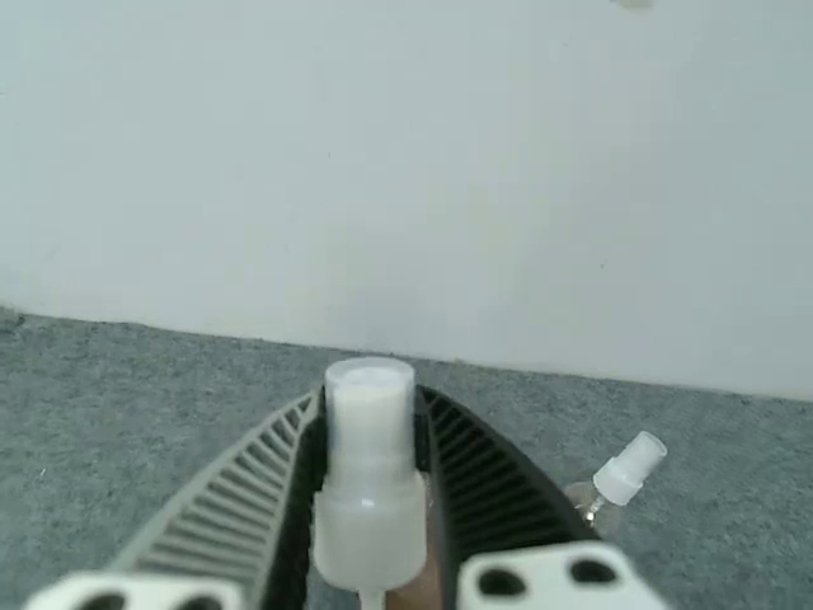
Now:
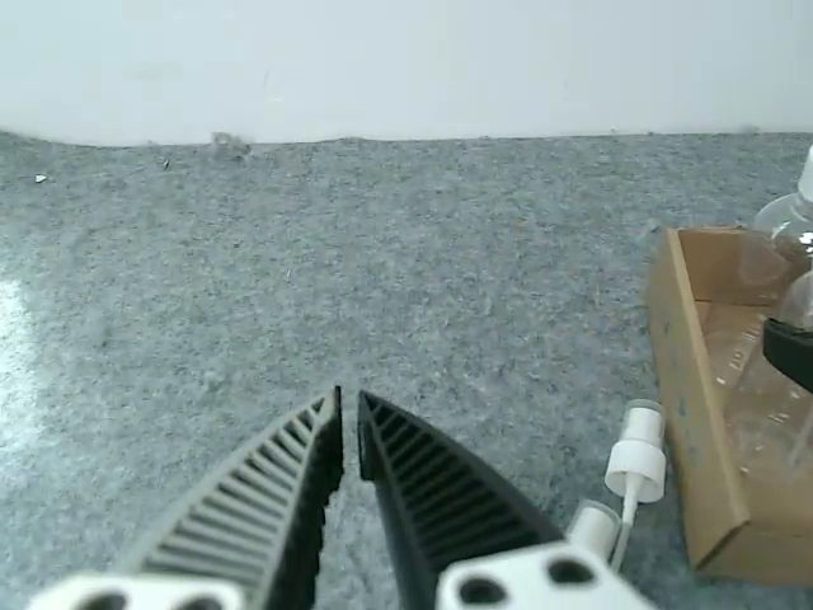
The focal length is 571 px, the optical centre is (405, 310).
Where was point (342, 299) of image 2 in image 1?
[95, 504]
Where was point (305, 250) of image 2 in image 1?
[63, 448]
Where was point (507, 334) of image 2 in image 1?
hidden
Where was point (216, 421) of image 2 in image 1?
out of view
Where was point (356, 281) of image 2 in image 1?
[112, 484]
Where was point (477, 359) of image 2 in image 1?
hidden
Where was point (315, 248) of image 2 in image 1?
[75, 445]
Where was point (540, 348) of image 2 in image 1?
hidden
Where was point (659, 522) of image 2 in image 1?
out of view
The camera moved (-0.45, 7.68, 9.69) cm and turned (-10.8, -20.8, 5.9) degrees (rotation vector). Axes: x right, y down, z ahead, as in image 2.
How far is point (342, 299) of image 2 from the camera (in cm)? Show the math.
Same point in image 1: (95, 504)
Lens distortion: small
Without the rotation = (95, 504) rotated by (10.8, 20.8, -5.9) degrees = (348, 391)
Disparity in y = 391 − 299 = 92 px
Pixels from centre = 391 − 310 = 81 px
Depth = (focal length × move down − pixels from centre × move ahead) ÷ disparity = (571 × 7.68 − 81 × 9.69) ÷ 92 = (4385.28 − 784.89) ÷ 92 = 3600.39 ÷ 92 = 39.1 cm
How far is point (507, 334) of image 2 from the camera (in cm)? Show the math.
Same point in image 1: hidden, so can't triangulate
Estimated depth ≈ 37.2 cm
